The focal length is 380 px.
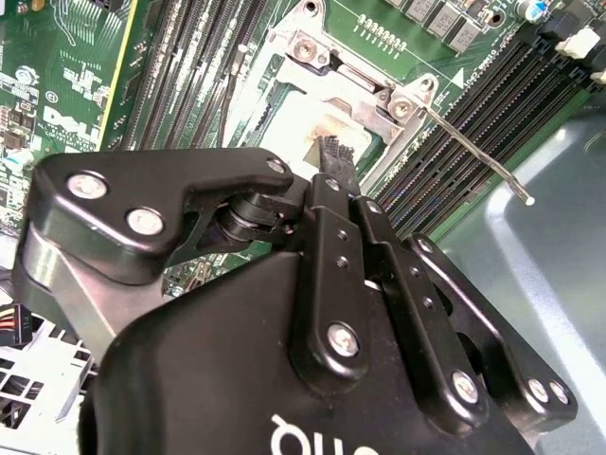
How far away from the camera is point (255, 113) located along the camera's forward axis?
166 mm

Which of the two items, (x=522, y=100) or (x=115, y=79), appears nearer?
(x=115, y=79)

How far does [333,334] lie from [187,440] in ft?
0.098

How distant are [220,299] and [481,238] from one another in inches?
6.12

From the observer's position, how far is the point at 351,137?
16.7 centimetres

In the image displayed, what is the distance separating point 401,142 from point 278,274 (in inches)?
4.43

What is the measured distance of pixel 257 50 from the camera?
0.151 metres

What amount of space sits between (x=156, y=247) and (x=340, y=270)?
0.040 metres

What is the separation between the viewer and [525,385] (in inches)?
3.43

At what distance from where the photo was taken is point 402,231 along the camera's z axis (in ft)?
0.674

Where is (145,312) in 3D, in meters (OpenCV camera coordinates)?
(-0.030, 0.017, 0.072)

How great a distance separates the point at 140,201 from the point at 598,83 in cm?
16.7

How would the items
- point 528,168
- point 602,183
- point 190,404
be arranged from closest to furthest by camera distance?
point 190,404 < point 602,183 < point 528,168

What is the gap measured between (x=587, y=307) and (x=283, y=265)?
113mm

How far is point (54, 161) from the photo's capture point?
7.3cm

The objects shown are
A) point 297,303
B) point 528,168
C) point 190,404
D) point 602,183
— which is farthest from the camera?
point 528,168

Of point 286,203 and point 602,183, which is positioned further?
point 602,183

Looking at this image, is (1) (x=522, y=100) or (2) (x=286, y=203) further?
(1) (x=522, y=100)

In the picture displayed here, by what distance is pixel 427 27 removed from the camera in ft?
0.456

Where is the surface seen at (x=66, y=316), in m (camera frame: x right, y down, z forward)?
(-0.047, 0.018, 0.075)

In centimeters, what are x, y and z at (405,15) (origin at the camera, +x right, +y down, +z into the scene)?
(4.0, -8.0, 14.1)

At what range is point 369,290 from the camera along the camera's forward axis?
98mm

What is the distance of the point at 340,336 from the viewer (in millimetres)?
69
